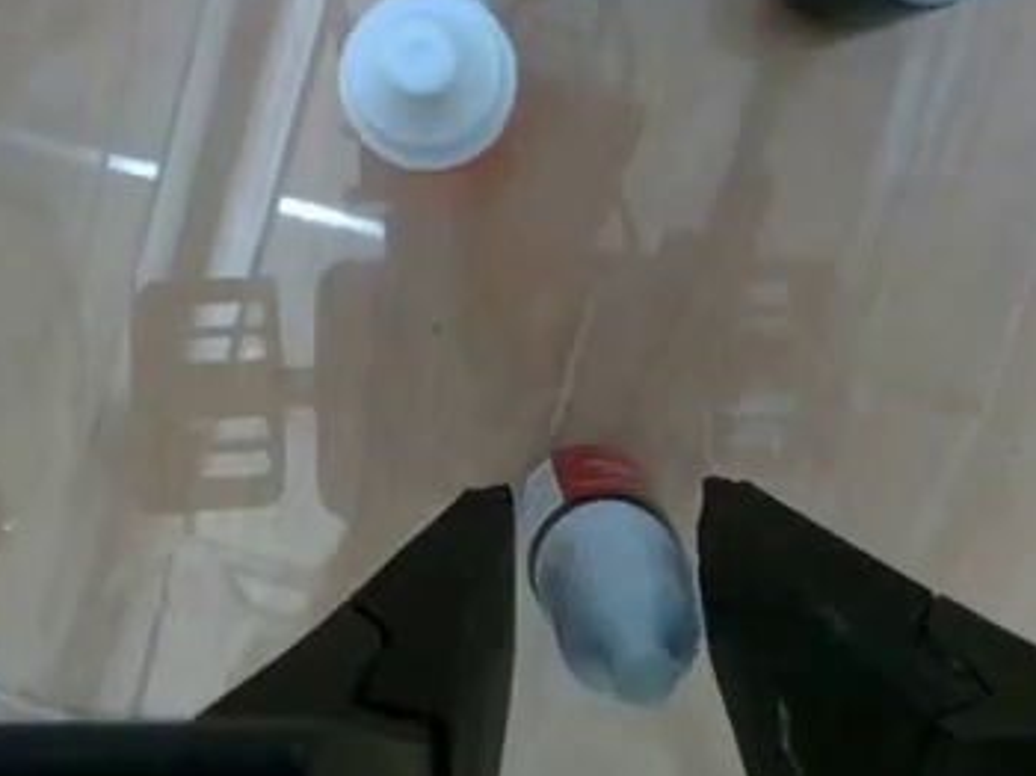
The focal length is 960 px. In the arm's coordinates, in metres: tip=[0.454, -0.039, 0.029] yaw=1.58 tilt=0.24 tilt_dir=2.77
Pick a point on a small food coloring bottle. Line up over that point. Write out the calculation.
Small food coloring bottle: at (611, 593)
Spot straight below the gripper: (600, 505)
Gap right in the image ~ -0.002 m
Gap up in the image ~ -0.002 m
Image right, in the arm's axes = (cos(yaw), sin(yaw)) = (cos(1.58), sin(1.58)) = (-0.009, 1.000)
Image up, in the arm's axes = (-sin(yaw), cos(yaw)) = (-1.000, -0.009)
Move = gap right * image right + gap up * image up = -0.002 * (-0.009, 1.000) + (-0.002) * (-1.000, -0.009) = (0.002, -0.002) m
Target = tip + move = (0.454, -0.039) + (0.002, -0.002) = (0.456, -0.041) m
Distance to move = sqrt(0.002**2 + (-0.002)**2) = 0.003 m
Already lined up (within 0.02 m)? 0.003 < 0.02, so yes
